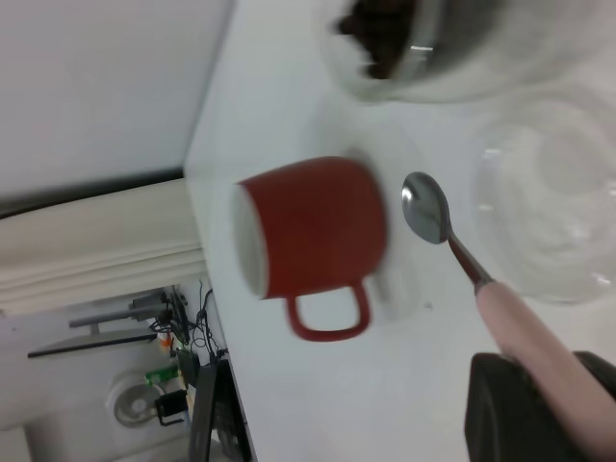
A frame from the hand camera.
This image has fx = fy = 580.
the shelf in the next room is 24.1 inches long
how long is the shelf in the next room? 24.1 inches
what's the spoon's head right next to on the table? It's between the red mug and a clear round dish.
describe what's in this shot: A spoon with a pink handle is held over a white table with a red mug on its side, a clear round dish and another blurry container, with a cluttered floor off to the left.
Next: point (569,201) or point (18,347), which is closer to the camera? point (569,201)
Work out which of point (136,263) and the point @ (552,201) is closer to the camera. point @ (552,201)
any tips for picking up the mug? It's lying on its side and could roll, so grip it gently by the handle or the rim.
